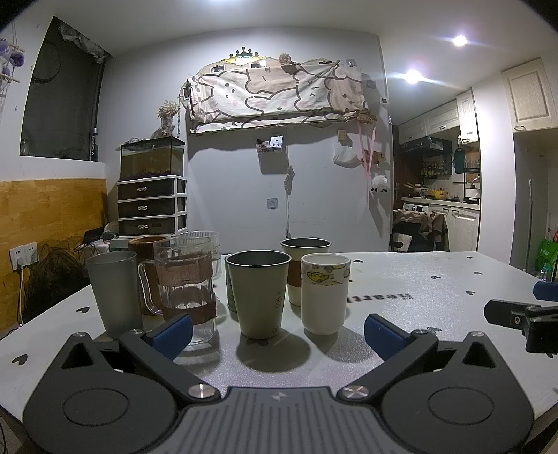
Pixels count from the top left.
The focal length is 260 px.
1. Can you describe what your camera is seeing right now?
I see a white tabletop with a group of cups and a clear pitcher-like vessel with a handle, with my black gripper in the foreground. Behind the table are a grey wall with a patterned cloth hung high on it, a small set of dark drawers, and a doorway through to a kitchen-like area with pale cabinets. Ceiling lights are on at the upper right.
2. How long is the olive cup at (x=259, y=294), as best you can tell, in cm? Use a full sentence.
Along its longest axis, the olive cup at (x=259, y=294) measures 12.0 centimetres.
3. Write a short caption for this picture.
A black robot gripper faces a cluster of cups and a clear handled pitcher on a white table.
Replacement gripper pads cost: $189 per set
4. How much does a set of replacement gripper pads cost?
$189 per set
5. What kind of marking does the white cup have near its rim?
It has a colorful printed design with yellow and reddish tones near the rim.
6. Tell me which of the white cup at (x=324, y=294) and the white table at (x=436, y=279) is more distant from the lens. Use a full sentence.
Depth comparison of the white cup at (x=324, y=294) and the white table at (x=436, y=279): the farther is the white table.
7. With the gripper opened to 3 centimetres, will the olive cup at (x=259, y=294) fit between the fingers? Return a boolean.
false
